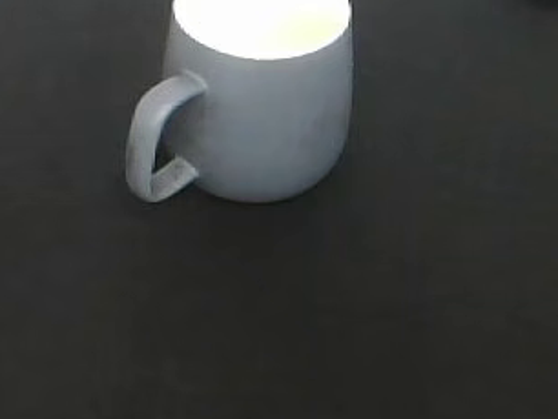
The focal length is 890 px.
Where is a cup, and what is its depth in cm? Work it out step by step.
Pixel: (250, 102)
Endpoints: (163, 80), (351, 80)
Size in pixels = 351 - 163 = 188 px
Real size ~ 8.3 cm
Depth = focal length * real size / size in pixels = 890 * 8.3 / 188 = 39.3 cm
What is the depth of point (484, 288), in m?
0.37
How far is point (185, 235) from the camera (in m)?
0.39
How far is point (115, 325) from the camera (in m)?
0.35
